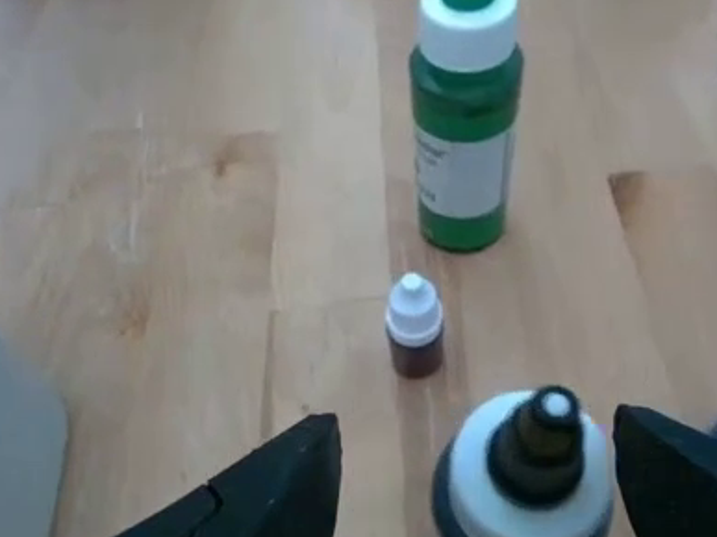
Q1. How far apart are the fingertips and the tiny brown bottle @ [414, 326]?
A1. About 7.5 cm from the tiny brown bottle @ [414, 326].

